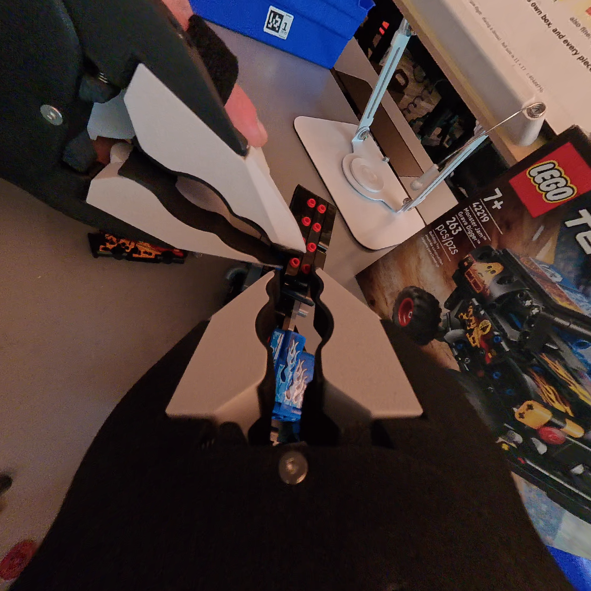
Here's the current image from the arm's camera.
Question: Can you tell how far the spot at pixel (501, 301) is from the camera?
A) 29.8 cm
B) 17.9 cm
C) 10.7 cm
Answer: B

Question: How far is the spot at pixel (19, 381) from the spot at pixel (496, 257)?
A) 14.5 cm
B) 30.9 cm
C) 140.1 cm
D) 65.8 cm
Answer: B

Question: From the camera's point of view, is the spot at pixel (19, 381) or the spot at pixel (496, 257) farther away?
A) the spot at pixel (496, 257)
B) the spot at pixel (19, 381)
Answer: A

